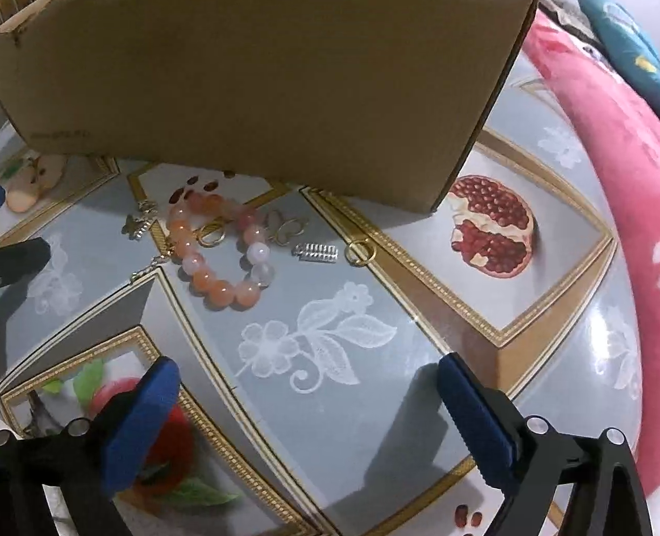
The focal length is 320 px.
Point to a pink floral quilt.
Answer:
(634,201)

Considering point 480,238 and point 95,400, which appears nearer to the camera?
point 95,400

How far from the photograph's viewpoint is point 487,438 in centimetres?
7.1

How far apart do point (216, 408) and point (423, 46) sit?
139 mm

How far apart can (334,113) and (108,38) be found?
100 mm

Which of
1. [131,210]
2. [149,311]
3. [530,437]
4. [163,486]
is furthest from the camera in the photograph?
[131,210]

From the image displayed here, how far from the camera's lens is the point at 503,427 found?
66 millimetres

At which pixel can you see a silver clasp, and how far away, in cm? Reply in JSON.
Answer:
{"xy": [317, 253], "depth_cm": 13.5}

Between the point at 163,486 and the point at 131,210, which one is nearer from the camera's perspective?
the point at 163,486

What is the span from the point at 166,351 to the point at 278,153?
96 mm

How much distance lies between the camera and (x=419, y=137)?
0.355 ft

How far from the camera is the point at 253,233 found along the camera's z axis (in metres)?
0.13

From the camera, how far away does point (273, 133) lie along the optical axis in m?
0.12

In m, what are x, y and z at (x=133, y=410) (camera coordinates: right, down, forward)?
(-0.053, 0.039, 0.069)

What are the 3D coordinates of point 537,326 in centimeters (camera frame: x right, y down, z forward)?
(9.2, 2.5, 11.8)

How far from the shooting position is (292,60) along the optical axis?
0.09 m

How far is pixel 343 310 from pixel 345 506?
0.08 metres

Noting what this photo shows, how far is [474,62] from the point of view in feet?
0.24

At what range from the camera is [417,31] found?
7.1cm

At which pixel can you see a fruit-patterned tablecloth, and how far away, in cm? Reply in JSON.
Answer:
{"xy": [353, 346], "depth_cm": 11.8}
